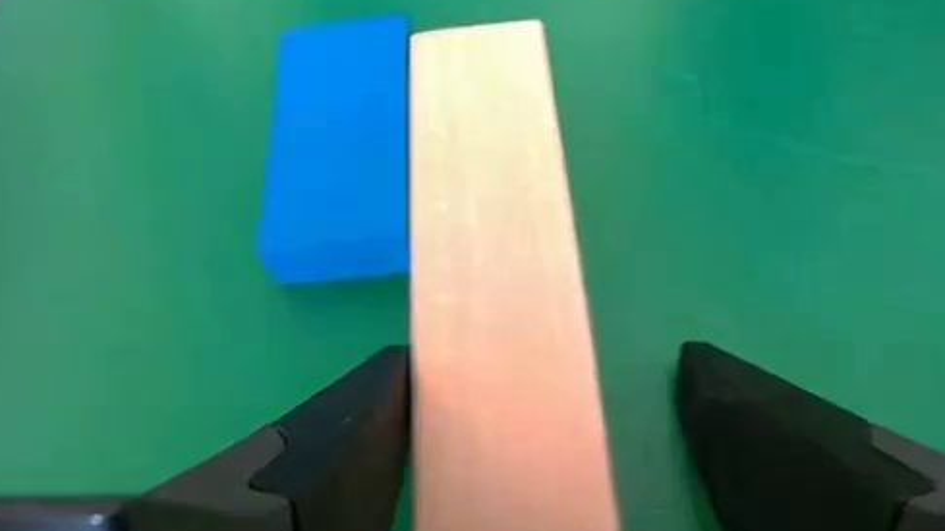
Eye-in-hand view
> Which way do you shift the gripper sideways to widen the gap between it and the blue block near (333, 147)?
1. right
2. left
1
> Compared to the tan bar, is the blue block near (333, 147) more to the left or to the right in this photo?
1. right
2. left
2
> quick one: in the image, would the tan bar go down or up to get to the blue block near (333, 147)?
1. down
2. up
2
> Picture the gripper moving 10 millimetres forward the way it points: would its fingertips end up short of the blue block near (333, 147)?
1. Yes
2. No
1
